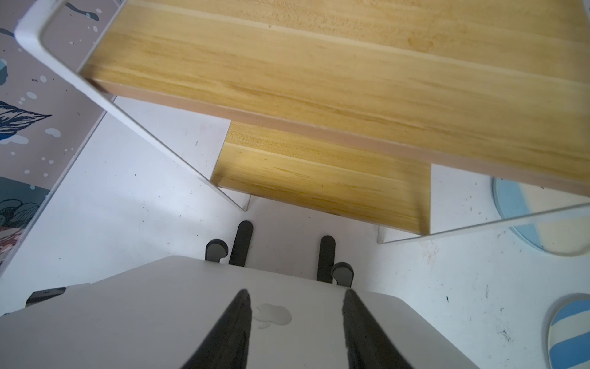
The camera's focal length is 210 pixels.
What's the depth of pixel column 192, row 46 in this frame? 12.1 centimeters
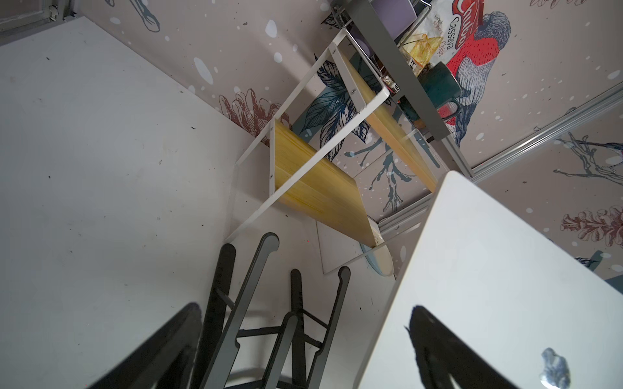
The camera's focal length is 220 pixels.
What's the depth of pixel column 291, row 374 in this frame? 37.3 centimeters
